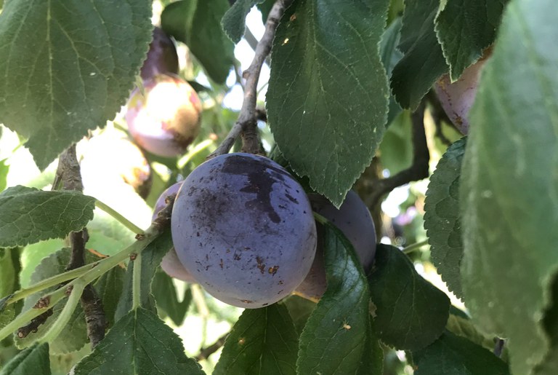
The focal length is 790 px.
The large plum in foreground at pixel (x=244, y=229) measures four centimetres across.
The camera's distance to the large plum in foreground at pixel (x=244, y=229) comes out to twenty-three centimetres.
